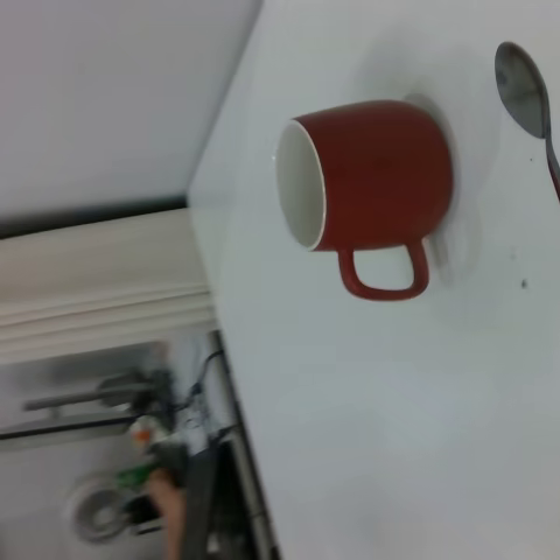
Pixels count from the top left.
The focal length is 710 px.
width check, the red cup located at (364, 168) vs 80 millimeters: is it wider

Yes

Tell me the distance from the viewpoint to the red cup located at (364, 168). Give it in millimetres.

About 396 millimeters

